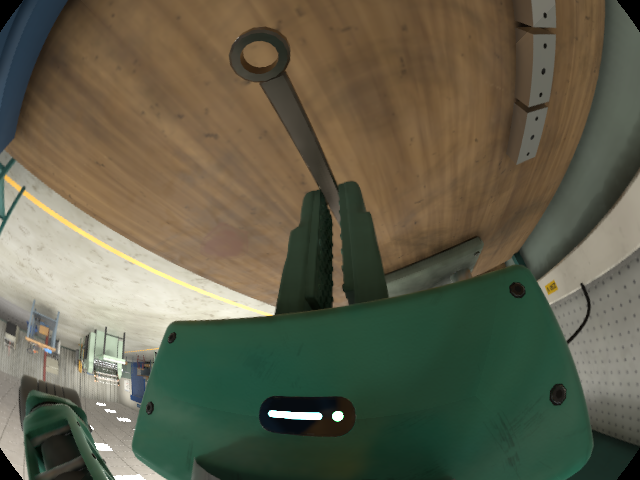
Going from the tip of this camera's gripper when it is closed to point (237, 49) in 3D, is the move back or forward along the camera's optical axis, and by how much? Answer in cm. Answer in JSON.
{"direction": "back", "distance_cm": 9.5}

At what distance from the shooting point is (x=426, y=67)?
13.1 cm

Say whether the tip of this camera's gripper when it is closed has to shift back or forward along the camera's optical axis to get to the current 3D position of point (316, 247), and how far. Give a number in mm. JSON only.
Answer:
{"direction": "back", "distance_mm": 54}

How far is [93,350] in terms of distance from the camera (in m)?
3.021

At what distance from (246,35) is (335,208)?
0.104 m

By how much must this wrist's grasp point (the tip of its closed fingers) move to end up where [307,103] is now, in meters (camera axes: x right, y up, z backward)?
(-0.019, 0.069, -0.009)

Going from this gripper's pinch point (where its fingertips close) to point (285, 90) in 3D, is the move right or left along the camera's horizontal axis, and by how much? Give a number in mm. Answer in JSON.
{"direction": "left", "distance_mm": 21}

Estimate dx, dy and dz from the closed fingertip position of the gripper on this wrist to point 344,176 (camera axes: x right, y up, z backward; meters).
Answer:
(0.015, 0.030, -0.078)

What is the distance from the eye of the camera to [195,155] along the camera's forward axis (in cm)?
16.6

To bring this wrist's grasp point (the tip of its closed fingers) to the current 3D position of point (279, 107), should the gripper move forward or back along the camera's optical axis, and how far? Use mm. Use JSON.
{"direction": "back", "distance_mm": 72}

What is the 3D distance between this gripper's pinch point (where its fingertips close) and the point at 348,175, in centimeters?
8.5

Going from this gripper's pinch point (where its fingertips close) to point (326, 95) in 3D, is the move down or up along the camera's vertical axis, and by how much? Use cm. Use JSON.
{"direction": "up", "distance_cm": 7.4}

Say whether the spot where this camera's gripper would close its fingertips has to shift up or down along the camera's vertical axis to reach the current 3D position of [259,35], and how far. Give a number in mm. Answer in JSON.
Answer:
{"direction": "up", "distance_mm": 24}

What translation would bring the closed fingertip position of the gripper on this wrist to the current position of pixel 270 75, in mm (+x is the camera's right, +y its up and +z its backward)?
(-25, 18, 85)

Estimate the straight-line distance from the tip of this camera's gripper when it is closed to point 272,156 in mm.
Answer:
77

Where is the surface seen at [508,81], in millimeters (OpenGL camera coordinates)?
(185, 156, -132)

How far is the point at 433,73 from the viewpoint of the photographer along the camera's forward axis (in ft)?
0.443

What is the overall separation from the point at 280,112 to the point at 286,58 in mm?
22

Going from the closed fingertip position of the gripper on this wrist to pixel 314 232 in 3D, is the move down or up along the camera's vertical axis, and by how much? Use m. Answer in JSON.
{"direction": "down", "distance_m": 0.030}
